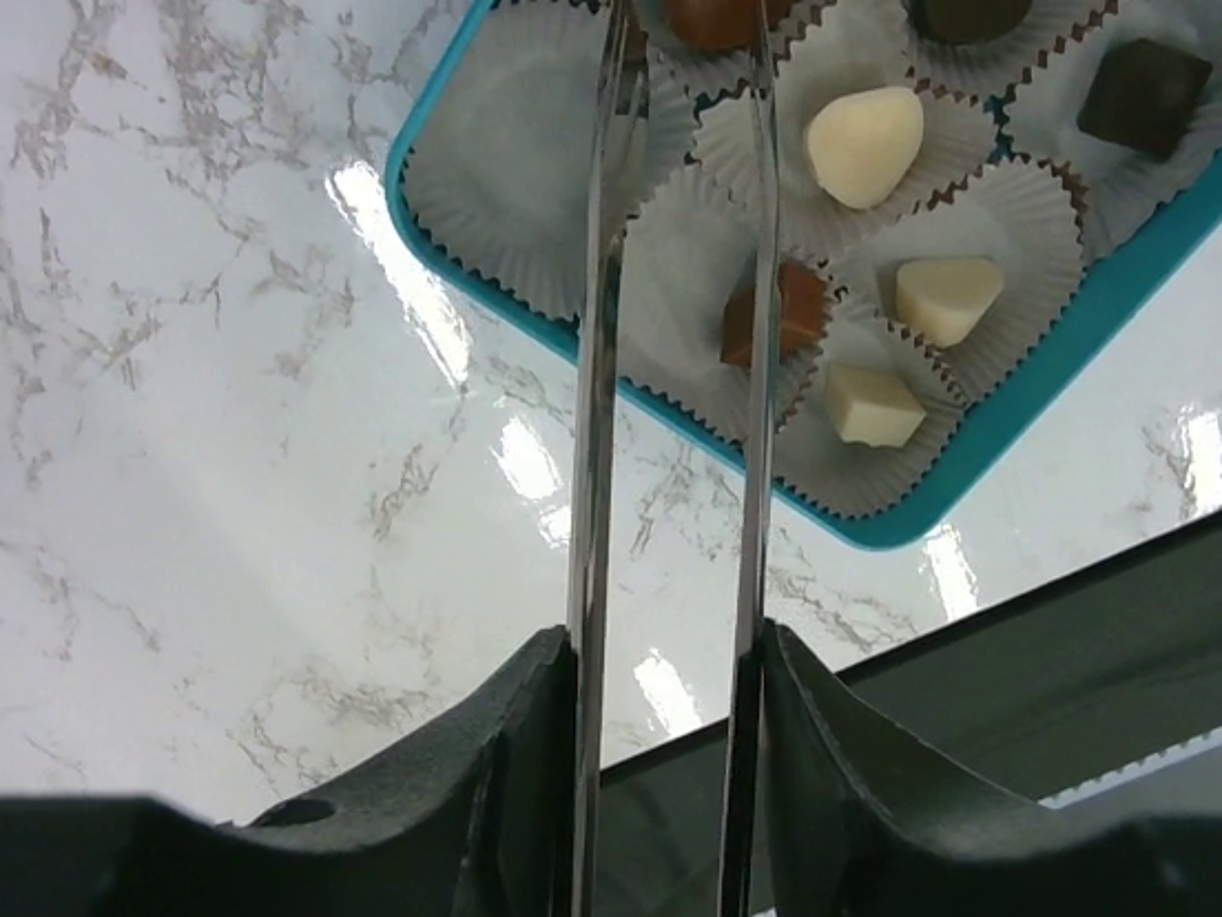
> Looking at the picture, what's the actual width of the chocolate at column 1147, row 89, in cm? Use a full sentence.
The chocolate at column 1147, row 89 measures 3.0 centimetres across.
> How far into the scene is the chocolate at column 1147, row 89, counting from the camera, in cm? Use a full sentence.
The range from the camera to the chocolate at column 1147, row 89 is 24.8 centimetres.
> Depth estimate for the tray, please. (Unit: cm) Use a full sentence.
The z-distance from the camera to the tray is 24.2 centimetres.
